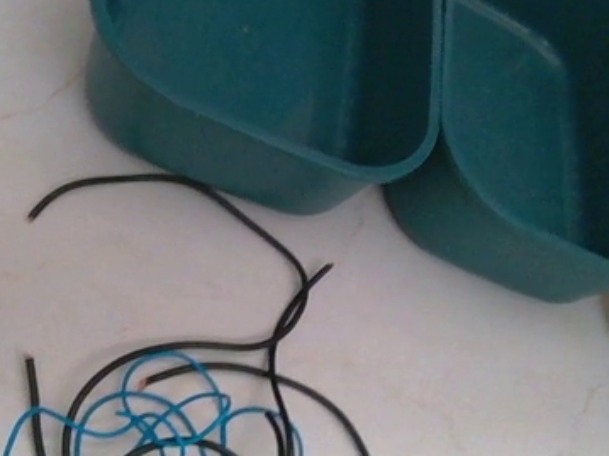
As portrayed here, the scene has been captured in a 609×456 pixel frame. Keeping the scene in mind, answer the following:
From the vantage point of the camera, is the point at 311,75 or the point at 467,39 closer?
the point at 311,75

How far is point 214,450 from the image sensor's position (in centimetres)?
24.6

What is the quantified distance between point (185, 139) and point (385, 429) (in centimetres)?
15.9

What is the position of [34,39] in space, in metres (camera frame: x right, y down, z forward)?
(-0.127, -0.089, 0.305)

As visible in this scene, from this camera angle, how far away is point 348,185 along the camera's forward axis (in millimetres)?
289

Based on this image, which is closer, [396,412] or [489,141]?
[396,412]

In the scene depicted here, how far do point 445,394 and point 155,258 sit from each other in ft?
0.52

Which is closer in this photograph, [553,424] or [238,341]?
[238,341]

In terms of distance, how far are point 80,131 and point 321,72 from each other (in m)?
0.15

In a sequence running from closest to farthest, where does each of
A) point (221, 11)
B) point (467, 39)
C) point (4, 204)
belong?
point (4, 204) → point (221, 11) → point (467, 39)

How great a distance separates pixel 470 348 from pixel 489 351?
1.3 centimetres

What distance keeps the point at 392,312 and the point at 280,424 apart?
0.290 feet

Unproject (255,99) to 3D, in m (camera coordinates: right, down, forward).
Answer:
(-0.026, -0.067, 0.353)

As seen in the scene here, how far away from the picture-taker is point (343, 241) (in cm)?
34.4

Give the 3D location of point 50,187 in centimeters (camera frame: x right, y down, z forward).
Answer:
(-10.9, -1.8, 27.7)

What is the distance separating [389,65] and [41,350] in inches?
9.15

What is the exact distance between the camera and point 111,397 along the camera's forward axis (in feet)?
0.82

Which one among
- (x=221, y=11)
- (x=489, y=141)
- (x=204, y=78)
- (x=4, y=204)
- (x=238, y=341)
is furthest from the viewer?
(x=489, y=141)

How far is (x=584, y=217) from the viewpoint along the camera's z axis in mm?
436

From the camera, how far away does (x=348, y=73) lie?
0.40 m

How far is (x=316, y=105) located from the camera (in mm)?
372

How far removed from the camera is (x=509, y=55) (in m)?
0.48

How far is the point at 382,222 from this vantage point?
0.36m
